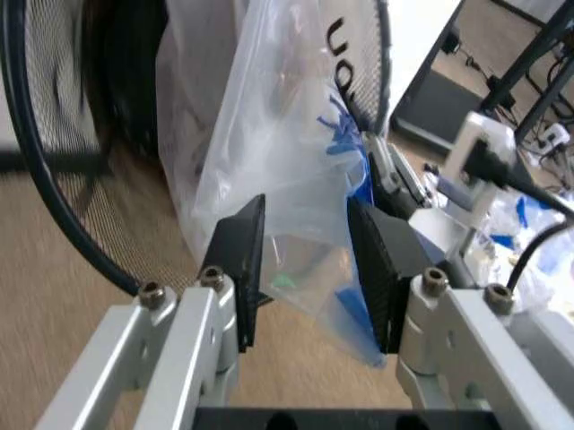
Question: Along the viewing direction, how far away is the spot at <20, 279>? (Unit: centimetres)
Answer: Around 41.8 cm

Question: Is the spot at <45, 315> or the spot at <353, 56> the nearer one?
Answer: The spot at <353, 56>

Question: What's the distance from my viewpoint to the spot at <298, 349>? (Unit: centimetres)
Answer: Around 53.2 cm

Question: depth of the spot at <442, 238>
(Unit: centimetres)
Answer: Around 17.5 cm

